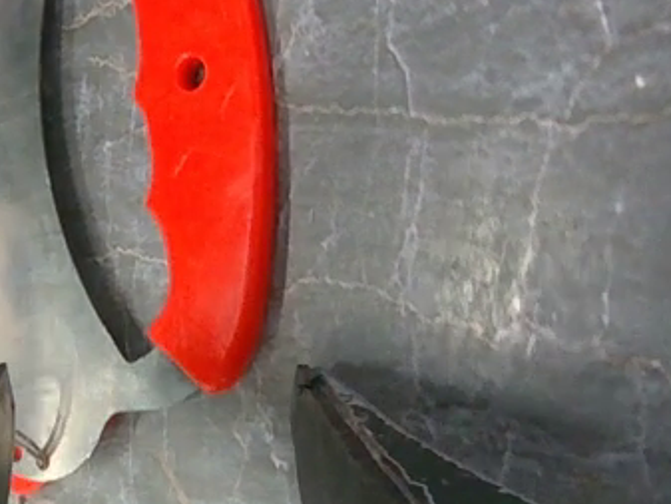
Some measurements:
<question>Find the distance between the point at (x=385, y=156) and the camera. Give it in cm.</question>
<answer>The depth of the point at (x=385, y=156) is 14.8 cm.</answer>
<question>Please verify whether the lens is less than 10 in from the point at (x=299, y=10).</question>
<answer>yep</answer>
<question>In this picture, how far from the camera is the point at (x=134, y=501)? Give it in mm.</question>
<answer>From the viewpoint of this photo, the point at (x=134, y=501) is 177 mm away.</answer>
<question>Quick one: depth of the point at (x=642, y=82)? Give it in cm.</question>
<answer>The depth of the point at (x=642, y=82) is 12.9 cm.</answer>
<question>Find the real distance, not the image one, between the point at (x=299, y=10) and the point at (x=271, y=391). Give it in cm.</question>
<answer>From the point at (x=299, y=10) to the point at (x=271, y=391) it is 6.9 cm.</answer>
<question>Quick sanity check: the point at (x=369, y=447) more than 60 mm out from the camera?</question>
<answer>yep</answer>
